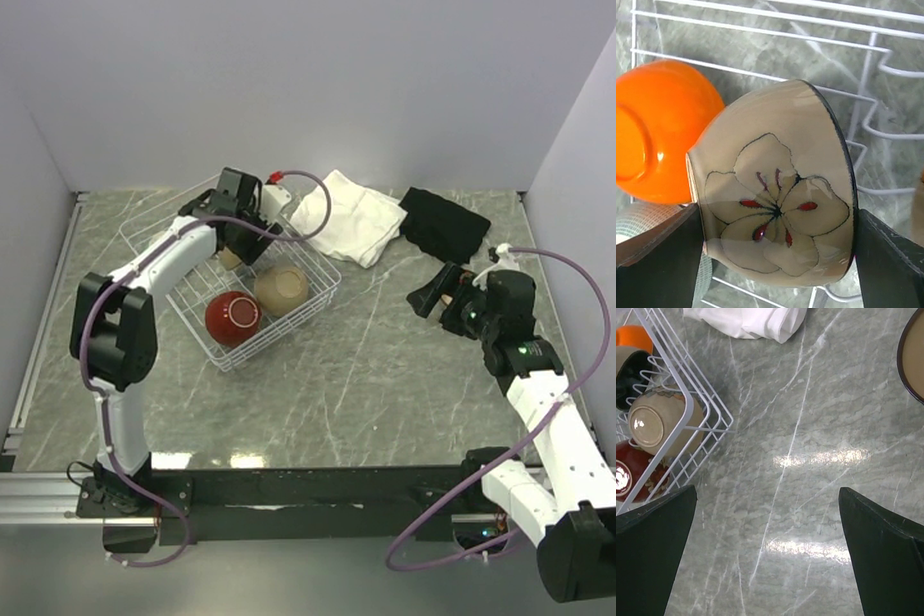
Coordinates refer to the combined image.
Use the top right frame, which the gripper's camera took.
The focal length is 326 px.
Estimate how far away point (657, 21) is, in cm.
27.7
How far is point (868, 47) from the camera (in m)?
0.224
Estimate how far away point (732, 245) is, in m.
0.138
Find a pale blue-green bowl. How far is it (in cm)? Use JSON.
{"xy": [638, 223], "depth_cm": 26.6}
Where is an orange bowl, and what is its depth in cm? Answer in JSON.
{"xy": [646, 140], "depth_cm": 21.1}
